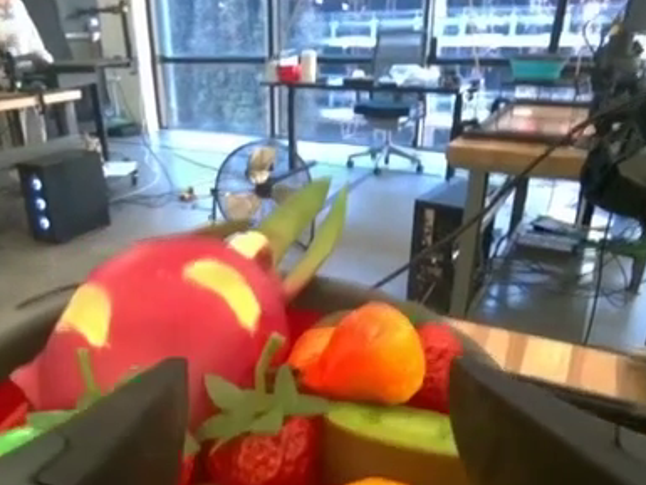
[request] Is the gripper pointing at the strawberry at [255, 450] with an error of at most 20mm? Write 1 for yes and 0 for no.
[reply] 0
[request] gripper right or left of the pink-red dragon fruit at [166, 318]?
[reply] Right
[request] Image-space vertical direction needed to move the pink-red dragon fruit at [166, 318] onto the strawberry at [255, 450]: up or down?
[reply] Down
